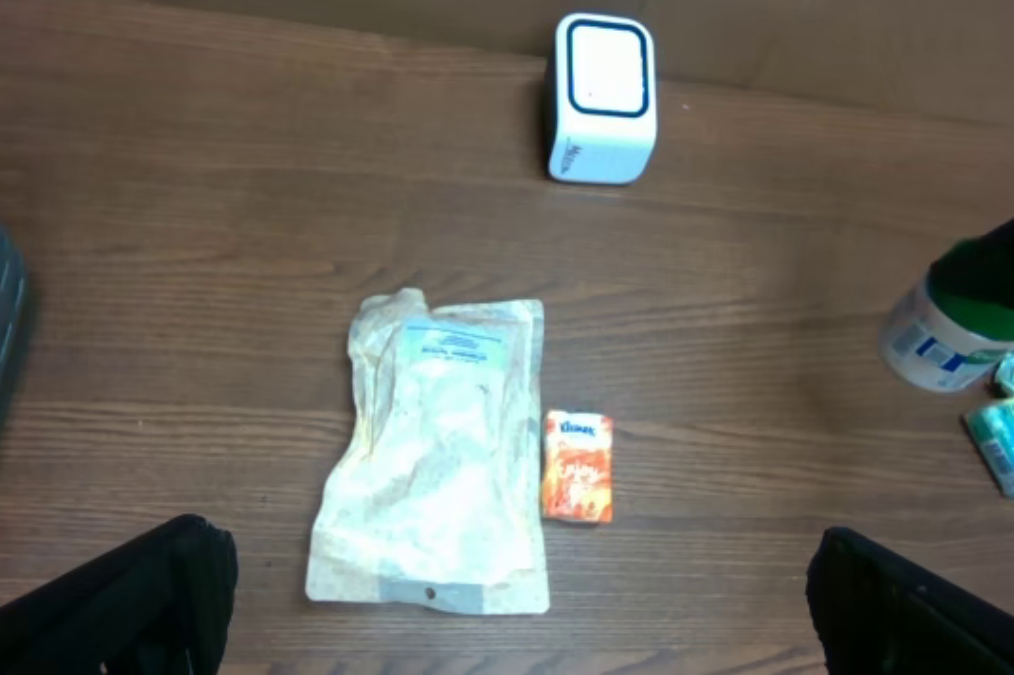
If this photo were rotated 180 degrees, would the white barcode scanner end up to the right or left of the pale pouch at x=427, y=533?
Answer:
left
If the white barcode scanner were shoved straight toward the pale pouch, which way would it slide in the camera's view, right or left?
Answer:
left
